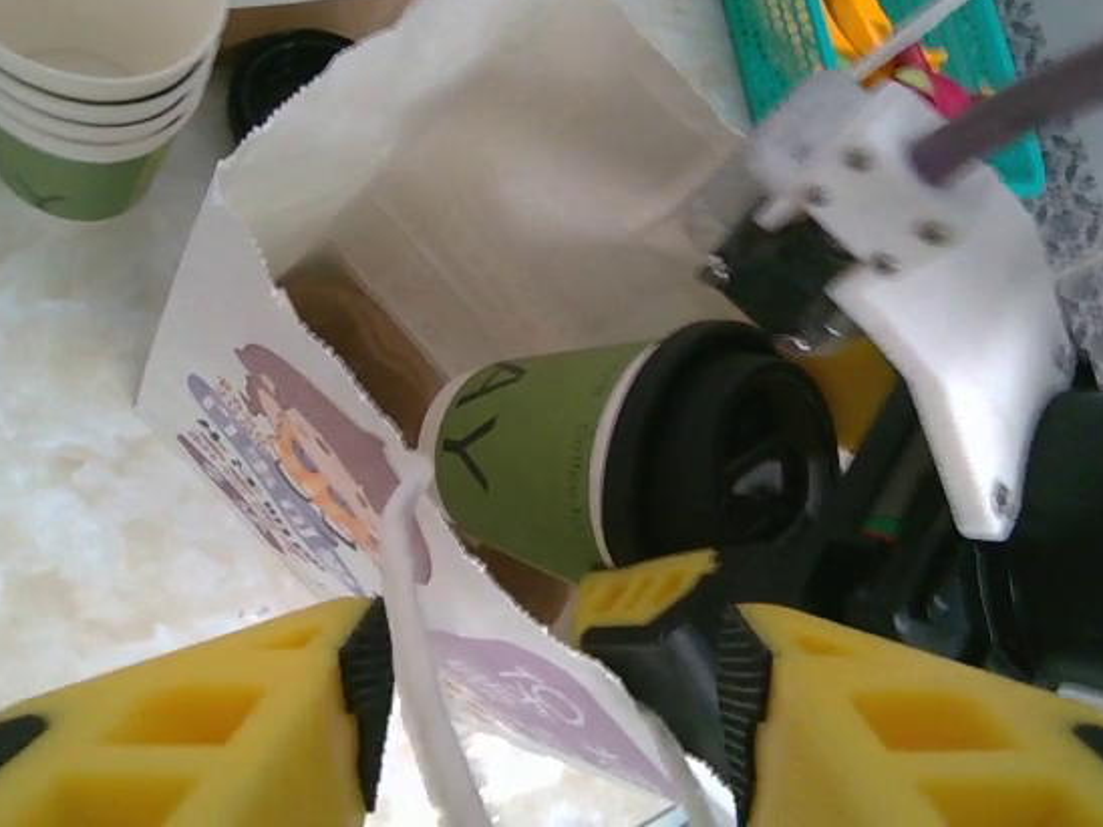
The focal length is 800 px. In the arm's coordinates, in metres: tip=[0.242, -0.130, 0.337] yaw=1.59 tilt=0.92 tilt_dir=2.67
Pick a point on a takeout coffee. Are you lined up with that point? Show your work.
Takeout coffee: pixel (544, 455)
Spot straight below the gripper: (175, 620)
Error right in the image ~ 0.055 m
Error up in the image ~ 0.043 m
Image right, in the arm's axes = (cos(yaw), sin(yaw)) = (cos(1.59), sin(1.59)) = (-0.019, 1.000)
Image up, in the arm's axes = (-sin(yaw), cos(yaw)) = (-1.000, -0.019)
Move = error right * image right + error up * image up = 0.055 * (-0.019, 1.000) + 0.043 * (-1.000, -0.019) = (-0.044, 0.054) m
Target = tip + move = (0.242, -0.130) + (-0.044, 0.054) = (0.198, -0.076) m
Length of the move = sqrt((-0.044)**2 + 0.054**2) = 0.070 m
Lined up (within 0.02 m)? 0.070 >= 0.02, so no
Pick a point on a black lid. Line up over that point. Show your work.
Black lid: pixel (725, 445)
Spot straight below the gripper: (175, 620)
Error right in the image ~ 0.083 m
Error up in the image ~ 0.042 m
Image right, in the arm's axes = (cos(yaw), sin(yaw)) = (cos(1.59), sin(1.59)) = (-0.019, 1.000)
Image up, in the arm's axes = (-sin(yaw), cos(yaw)) = (-1.000, -0.019)
Move = error right * image right + error up * image up = 0.083 * (-0.019, 1.000) + 0.042 * (-1.000, -0.019) = (-0.044, 0.082) m
Target = tip + move = (0.242, -0.130) + (-0.044, 0.082) = (0.198, -0.048) m
Length of the move = sqrt((-0.044)**2 + 0.082**2) = 0.093 m
Already lined up (within 0.02 m)? 0.093 >= 0.02, so no
